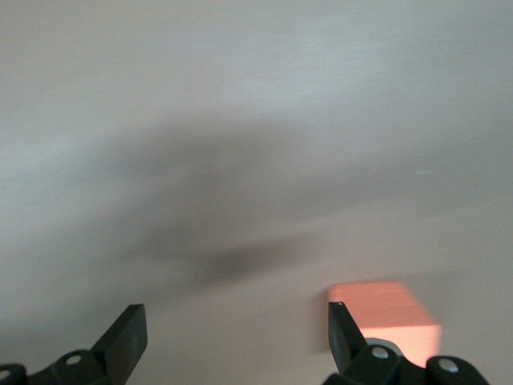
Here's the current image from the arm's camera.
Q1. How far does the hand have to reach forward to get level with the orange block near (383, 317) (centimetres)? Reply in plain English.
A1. About 6.3 cm.

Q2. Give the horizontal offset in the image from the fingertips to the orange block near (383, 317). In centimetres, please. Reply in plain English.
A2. Roughly 10.6 cm to the right for the orange block near (383, 317).

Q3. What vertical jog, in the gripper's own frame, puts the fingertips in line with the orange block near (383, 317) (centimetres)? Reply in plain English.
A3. Should be 4.1 cm down.

